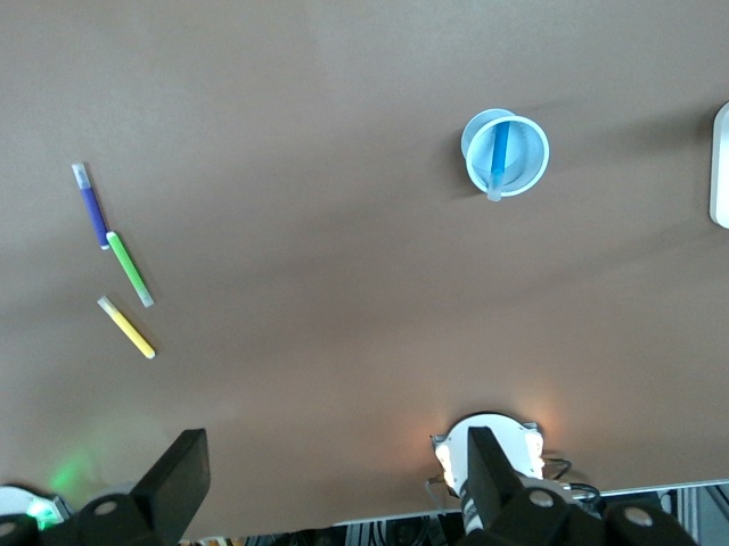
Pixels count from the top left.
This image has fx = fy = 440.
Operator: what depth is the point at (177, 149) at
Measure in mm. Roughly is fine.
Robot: 620
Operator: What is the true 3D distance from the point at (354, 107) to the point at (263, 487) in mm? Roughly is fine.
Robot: 765
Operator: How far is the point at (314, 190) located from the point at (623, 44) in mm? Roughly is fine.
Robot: 422
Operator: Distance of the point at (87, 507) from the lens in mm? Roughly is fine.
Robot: 104
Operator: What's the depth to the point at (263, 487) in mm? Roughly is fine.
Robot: 907
